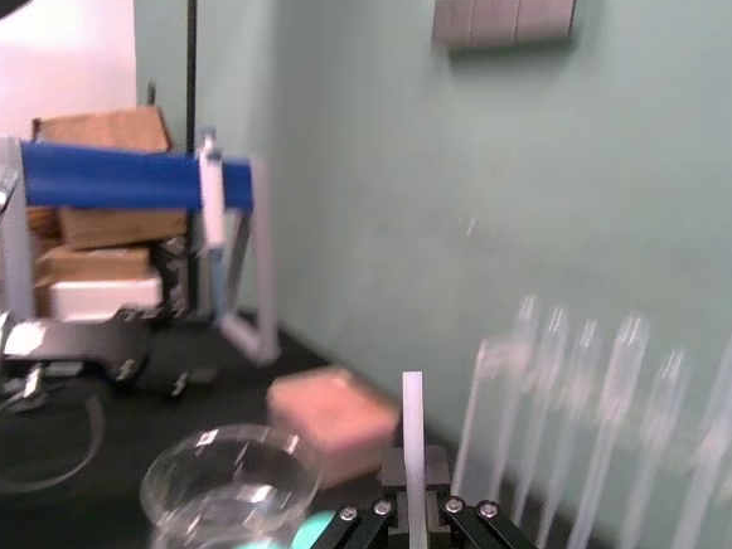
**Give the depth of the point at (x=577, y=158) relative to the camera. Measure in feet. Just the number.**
2.3

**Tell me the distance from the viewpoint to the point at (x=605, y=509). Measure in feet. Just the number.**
2.2

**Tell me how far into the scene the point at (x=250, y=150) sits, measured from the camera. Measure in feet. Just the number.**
4.9

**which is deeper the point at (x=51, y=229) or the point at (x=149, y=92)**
point at (x=149, y=92)

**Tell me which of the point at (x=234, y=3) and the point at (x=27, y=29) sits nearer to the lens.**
point at (x=234, y=3)

